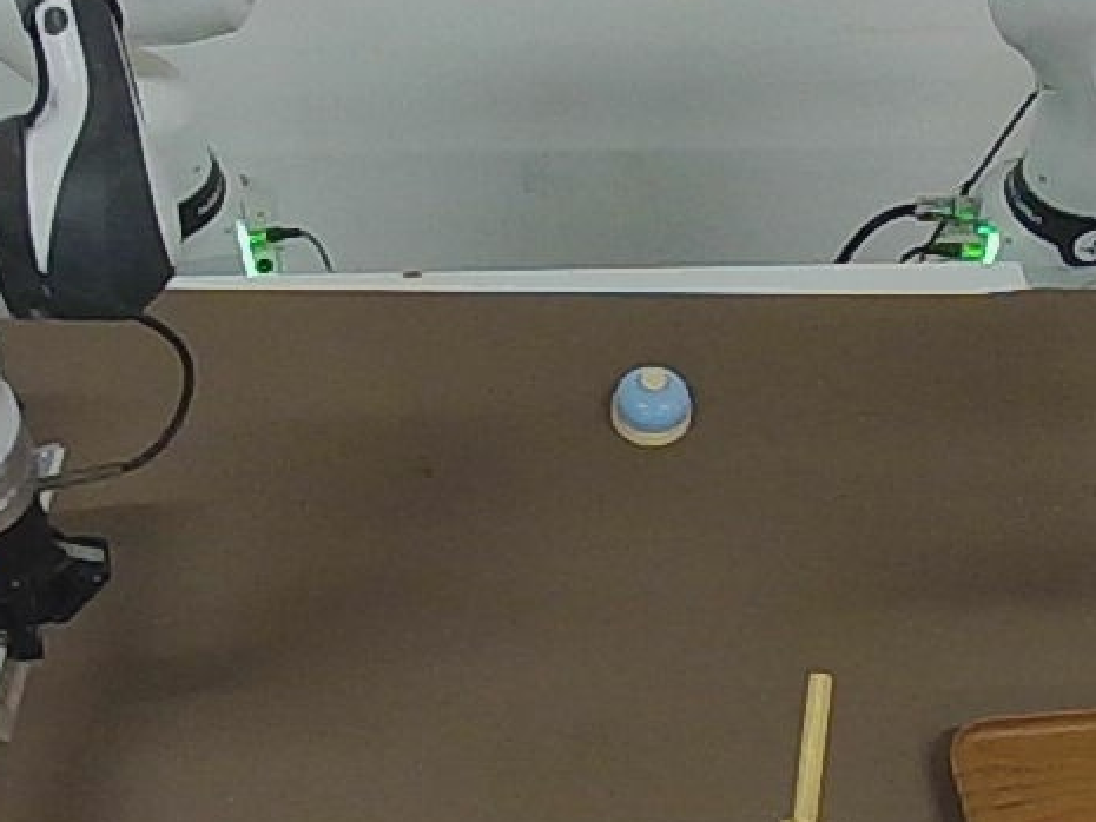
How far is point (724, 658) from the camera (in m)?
1.033
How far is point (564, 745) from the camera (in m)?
0.989
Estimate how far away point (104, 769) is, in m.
0.973
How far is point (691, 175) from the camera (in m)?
1.934
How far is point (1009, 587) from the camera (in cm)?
107.3
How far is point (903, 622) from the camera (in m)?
1.054
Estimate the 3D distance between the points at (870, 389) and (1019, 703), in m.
0.307
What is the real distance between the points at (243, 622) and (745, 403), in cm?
43.1
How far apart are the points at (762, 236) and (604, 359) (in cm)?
89.7
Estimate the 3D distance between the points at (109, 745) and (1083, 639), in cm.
68.7
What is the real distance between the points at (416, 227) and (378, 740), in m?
1.148
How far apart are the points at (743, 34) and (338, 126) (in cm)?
52.2
